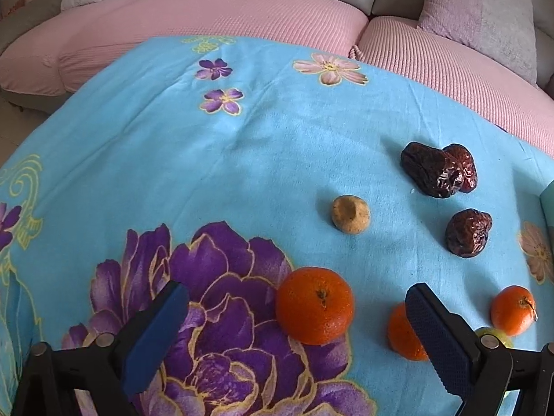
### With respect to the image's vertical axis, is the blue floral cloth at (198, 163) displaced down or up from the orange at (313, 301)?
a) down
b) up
b) up

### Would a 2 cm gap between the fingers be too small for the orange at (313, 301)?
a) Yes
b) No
a) Yes

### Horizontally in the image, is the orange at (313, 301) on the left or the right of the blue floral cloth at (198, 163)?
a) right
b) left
a) right

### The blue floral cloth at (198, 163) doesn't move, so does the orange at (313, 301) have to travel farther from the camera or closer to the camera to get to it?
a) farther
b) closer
a) farther

